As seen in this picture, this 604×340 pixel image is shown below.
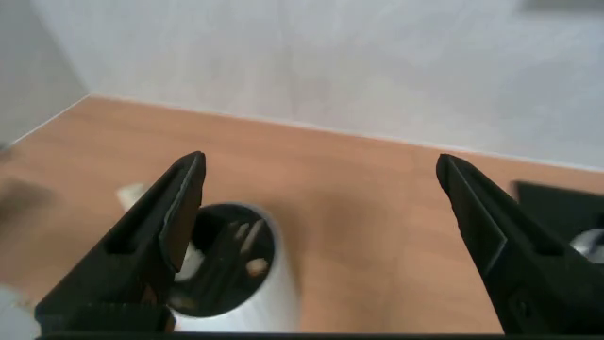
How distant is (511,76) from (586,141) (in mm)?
218

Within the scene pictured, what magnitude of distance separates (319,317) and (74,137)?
3.124 feet

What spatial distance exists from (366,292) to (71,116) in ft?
3.546

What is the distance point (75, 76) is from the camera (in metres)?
1.016

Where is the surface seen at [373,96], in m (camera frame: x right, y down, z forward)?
(0.170, -0.168, 0.715)

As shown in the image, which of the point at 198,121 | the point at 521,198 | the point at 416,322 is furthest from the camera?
the point at 198,121

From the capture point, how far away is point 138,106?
103.0cm

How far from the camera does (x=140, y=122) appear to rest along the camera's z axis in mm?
979

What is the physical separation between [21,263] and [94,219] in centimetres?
15.1

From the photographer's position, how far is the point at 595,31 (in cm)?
49.9

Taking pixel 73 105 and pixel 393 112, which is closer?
pixel 393 112

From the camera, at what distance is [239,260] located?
36.5 cm

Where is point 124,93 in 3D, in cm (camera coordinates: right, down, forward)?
(-59.2, -25.2, 102.9)

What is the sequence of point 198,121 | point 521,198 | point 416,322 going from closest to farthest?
1. point 416,322
2. point 521,198
3. point 198,121

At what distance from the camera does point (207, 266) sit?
0.364m

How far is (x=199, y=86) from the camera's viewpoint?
0.884 metres

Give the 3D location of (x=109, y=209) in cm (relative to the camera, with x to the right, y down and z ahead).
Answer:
(-45.7, 9.7, 73.2)

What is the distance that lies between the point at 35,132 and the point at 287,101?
2.620ft

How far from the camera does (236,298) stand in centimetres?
32.9

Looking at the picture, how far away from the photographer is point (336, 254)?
584 millimetres

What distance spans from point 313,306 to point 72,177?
2.482 ft

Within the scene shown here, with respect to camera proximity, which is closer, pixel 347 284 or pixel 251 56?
pixel 347 284

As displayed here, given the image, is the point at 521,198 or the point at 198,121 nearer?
the point at 521,198
